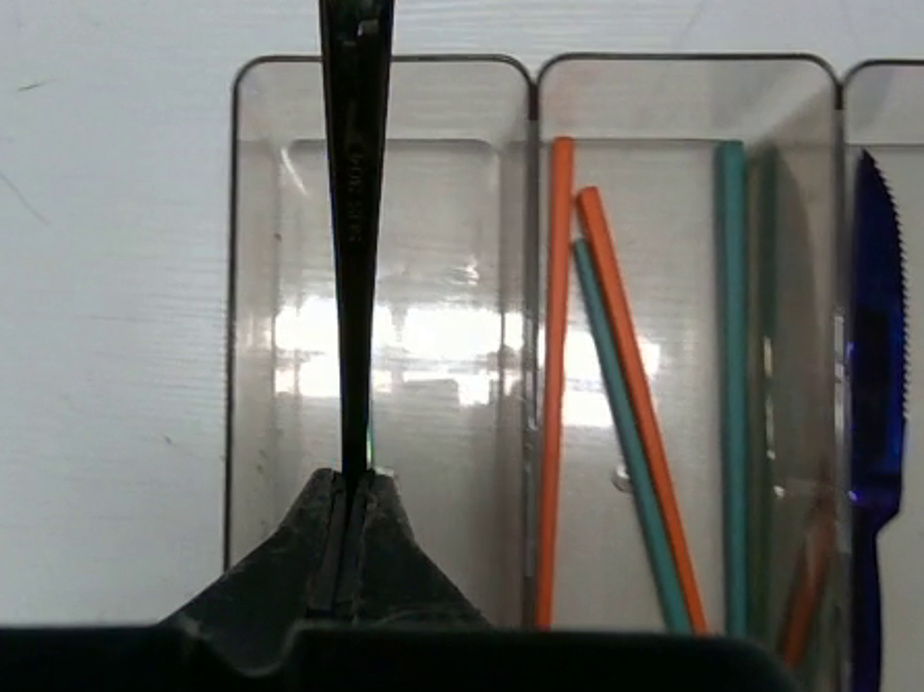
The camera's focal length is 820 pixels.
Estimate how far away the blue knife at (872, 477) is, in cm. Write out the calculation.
True size ≈ 1.7 cm
Endpoints: (850, 477), (902, 477)
Size in pixels = 902 − 850 = 52 px
Depth = focal length × true size / size in pixels = 820 × 1.7 / 52 = 26.8 cm
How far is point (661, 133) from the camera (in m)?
0.262
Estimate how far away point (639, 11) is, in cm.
26.9
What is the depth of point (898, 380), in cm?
25.9
